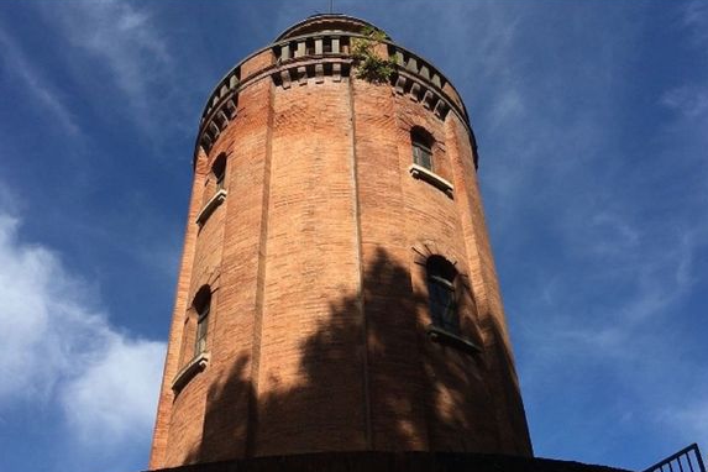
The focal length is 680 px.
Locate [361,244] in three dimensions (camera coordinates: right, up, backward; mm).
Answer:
(115, -123, -10429)

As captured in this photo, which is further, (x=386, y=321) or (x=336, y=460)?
(x=386, y=321)

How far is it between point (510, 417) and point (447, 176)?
518 centimetres

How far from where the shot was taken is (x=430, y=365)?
9.60 m

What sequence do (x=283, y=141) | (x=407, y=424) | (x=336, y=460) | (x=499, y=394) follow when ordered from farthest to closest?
(x=283, y=141)
(x=499, y=394)
(x=407, y=424)
(x=336, y=460)

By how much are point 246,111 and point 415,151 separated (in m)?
3.44

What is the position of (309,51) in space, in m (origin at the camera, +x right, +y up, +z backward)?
(-0.91, 3.80, -13.96)

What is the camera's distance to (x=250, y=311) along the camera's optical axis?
32.3ft

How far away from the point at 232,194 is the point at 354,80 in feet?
11.0

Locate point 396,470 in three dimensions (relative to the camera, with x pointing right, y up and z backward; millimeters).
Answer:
(352, -1958, -5672)

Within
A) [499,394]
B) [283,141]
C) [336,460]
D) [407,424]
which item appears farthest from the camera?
[283,141]

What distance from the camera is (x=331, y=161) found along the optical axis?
11752 mm

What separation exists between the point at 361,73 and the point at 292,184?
310cm

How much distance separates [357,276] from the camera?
399 inches

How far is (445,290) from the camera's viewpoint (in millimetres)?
11190

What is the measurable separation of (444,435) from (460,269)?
336 centimetres

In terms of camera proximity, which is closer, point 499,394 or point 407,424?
point 407,424

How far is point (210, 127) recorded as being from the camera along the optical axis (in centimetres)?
1475

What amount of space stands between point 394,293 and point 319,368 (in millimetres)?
1604

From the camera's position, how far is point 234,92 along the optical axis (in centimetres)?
1425

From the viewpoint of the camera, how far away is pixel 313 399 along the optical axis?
8.85m

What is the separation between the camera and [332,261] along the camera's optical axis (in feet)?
33.9

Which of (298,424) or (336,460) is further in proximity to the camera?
(298,424)
